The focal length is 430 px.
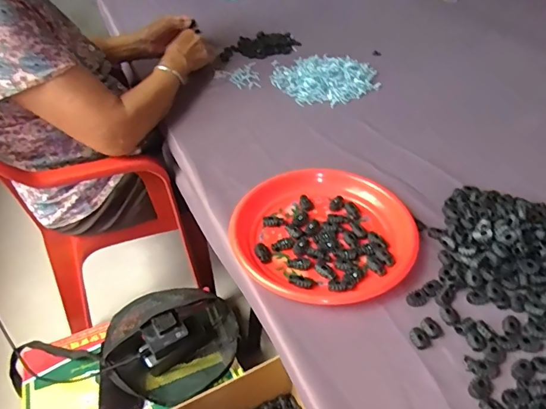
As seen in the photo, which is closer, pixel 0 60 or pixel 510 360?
pixel 510 360

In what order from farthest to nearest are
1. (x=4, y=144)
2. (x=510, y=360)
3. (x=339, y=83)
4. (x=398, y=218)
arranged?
(x=339, y=83), (x=4, y=144), (x=398, y=218), (x=510, y=360)

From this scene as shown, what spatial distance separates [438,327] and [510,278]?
0.114 metres

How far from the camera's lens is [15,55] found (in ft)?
2.057

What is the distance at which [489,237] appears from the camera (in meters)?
0.519

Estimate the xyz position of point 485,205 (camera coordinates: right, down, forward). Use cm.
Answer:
(27.8, 0.2, 56.1)

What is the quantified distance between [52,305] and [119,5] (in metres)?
1.082

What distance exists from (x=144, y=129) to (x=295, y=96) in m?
0.300

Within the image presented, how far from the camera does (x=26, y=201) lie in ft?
2.725

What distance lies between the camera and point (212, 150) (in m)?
0.751

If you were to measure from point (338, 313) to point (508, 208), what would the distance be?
0.904 ft

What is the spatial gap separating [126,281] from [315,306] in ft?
3.348

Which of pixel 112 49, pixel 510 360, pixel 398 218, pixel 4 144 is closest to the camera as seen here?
pixel 510 360

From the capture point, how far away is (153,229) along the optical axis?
37.01 inches

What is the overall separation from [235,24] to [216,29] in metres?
0.072

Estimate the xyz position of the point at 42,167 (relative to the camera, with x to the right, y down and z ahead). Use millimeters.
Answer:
(-425, -68, 788)

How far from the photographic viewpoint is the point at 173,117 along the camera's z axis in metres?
0.864

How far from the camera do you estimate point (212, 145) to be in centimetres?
76.1

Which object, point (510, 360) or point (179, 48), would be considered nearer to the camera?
point (510, 360)

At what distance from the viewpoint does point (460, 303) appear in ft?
1.567

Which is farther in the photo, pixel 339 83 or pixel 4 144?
pixel 339 83

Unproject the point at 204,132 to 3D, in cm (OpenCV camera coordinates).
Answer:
(-12.7, -13.3, 79.0)

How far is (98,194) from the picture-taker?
834 millimetres
